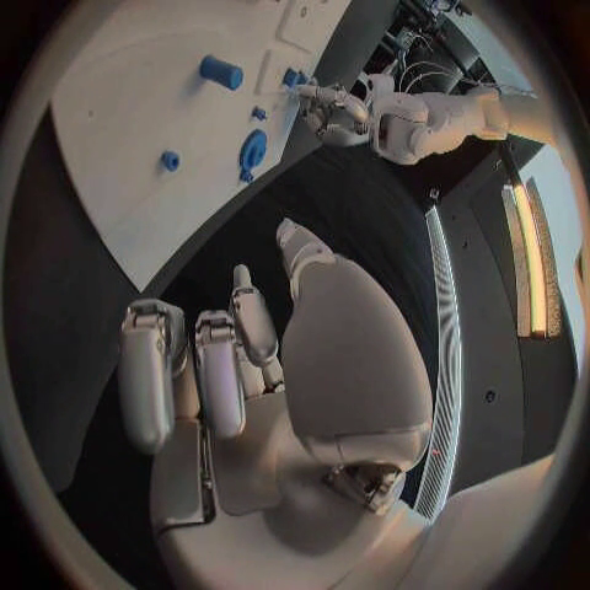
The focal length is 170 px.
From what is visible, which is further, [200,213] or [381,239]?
[381,239]

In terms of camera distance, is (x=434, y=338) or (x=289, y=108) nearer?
(x=289, y=108)

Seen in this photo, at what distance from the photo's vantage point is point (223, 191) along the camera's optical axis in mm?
253

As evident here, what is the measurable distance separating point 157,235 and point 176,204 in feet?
0.128

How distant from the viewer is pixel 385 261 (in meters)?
1.059

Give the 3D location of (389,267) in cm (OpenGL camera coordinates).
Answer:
(70.2, 15.4, -105.8)

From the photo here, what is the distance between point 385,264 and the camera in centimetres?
104.9

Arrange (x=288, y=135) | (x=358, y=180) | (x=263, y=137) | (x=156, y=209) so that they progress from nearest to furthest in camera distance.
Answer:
(x=156, y=209), (x=263, y=137), (x=288, y=135), (x=358, y=180)

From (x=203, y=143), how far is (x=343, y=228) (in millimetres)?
971

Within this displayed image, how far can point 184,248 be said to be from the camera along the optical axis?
0.251 meters

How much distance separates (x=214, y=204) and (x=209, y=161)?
0.081 metres

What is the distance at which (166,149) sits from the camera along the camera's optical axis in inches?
4.12

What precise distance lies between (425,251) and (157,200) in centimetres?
211.9

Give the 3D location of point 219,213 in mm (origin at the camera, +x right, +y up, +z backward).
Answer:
(-140, 128, -294)

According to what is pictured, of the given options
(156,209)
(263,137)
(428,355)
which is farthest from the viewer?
(428,355)

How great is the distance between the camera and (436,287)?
4.307 feet

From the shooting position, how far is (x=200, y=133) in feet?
0.440

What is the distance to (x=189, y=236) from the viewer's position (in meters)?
0.241

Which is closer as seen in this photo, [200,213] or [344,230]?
[200,213]

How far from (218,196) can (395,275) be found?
1192mm

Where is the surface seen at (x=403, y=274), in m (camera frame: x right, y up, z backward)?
(0.876, 0.121, -1.106)

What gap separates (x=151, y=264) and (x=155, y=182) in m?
0.108

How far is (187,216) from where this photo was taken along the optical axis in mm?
205
